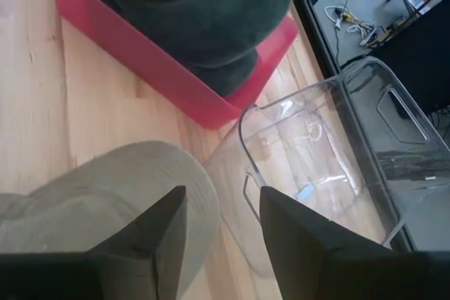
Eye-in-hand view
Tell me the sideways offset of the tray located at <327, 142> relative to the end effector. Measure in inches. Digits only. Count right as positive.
6.9
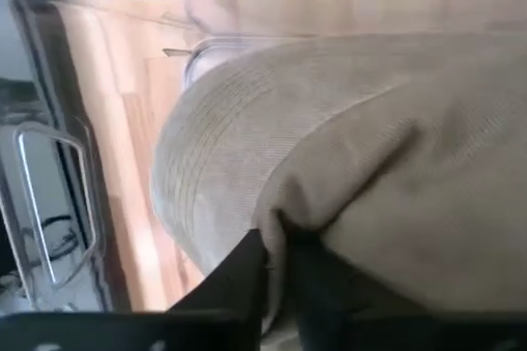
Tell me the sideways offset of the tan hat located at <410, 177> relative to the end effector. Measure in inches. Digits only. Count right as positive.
1.3
